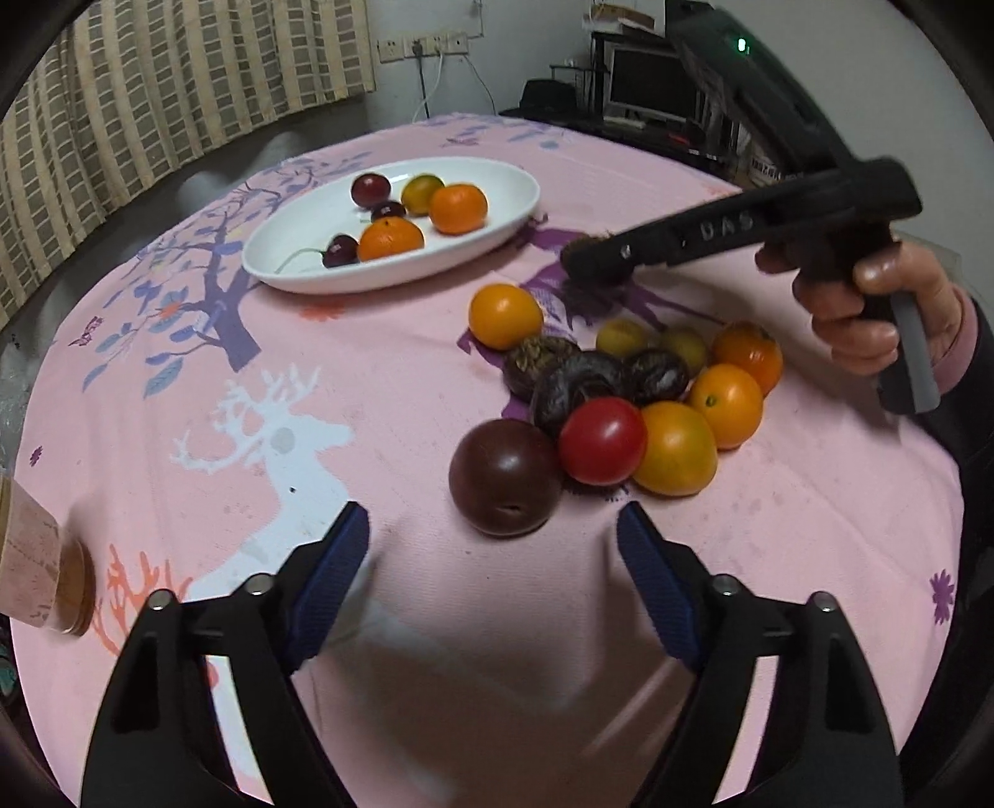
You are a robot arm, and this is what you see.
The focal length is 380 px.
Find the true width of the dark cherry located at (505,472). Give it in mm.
38
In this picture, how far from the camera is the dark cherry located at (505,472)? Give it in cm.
12.0
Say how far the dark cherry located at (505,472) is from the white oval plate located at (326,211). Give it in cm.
34.9
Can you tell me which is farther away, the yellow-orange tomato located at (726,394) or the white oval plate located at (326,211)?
white oval plate
